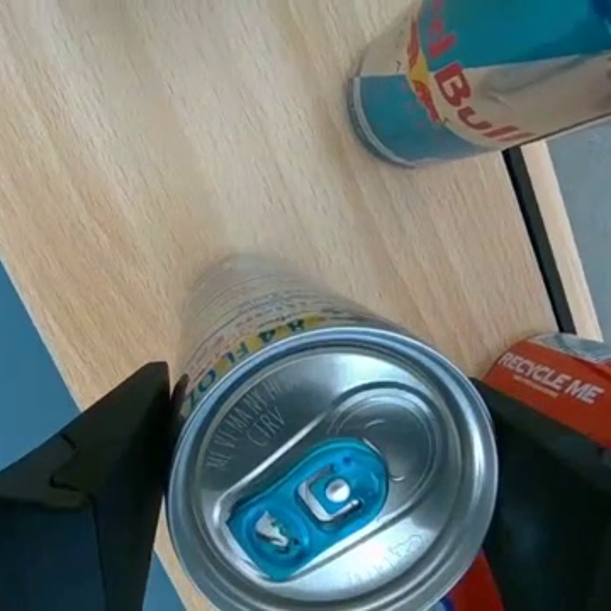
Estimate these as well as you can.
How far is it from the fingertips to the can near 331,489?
1.2 inches.
